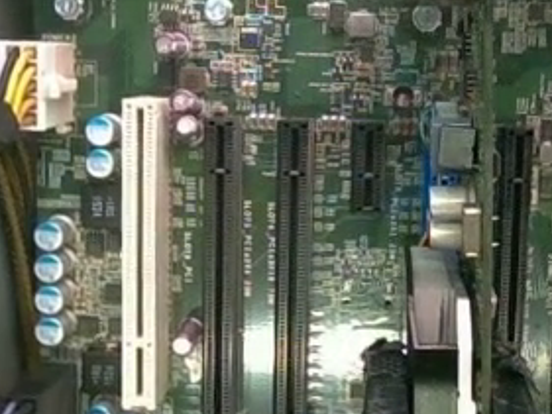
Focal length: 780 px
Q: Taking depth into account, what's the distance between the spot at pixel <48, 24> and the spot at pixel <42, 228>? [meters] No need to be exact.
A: 0.06 meters
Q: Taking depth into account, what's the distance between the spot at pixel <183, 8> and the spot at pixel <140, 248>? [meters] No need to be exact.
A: 0.07 meters
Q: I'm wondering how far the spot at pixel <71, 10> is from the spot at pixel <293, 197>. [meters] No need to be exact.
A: 0.08 meters
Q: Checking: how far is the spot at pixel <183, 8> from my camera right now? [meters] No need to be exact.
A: 0.22 meters
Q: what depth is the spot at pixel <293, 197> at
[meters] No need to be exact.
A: 0.22 meters
